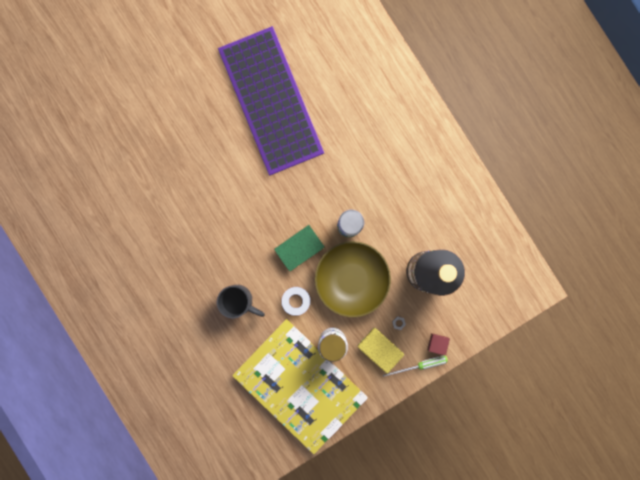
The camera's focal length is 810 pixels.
[request] Distance, the mug seen at (236, 302) to the keyboard seen at (271, 100)? No need to be exact.
[reply] around 0.4 m
[request] What's the distance between the sponge seen at (299, 248) and point (275, 122)? No need to be exact.
[reply] around 0.3 m
[request] the depth at point (339, 455)? No need to be exact.
[reply] around 2.7 m
[request] the depth at point (311, 133)? No need to be exact.
[reply] around 1.7 m
[request] Give the range difference of the sponge seen at (299, 248) relative to point (443, 278). No need to be exact.
[reply] around 0.3 m
[request] Estimate depth: point (289, 411). No need to be exact.
[reply] around 1.7 m
[request] what depth is the keyboard seen at (271, 100) at
No need to be exact.
[reply] around 1.8 m
